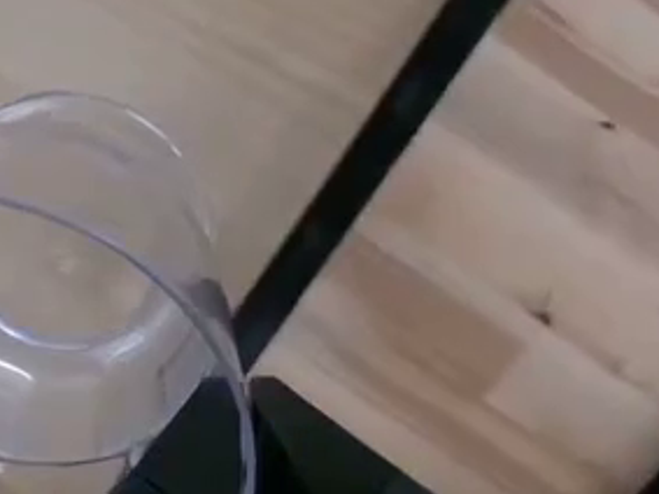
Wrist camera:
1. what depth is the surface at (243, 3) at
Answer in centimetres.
20.6 centimetres
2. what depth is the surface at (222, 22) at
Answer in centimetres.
20.6 centimetres
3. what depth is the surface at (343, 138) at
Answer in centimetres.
21.2 centimetres
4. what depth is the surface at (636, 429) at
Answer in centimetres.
38.8 centimetres
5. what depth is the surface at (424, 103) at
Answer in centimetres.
17.6 centimetres
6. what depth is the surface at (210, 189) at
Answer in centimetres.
21.1 centimetres
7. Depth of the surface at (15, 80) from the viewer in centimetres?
20.0 centimetres
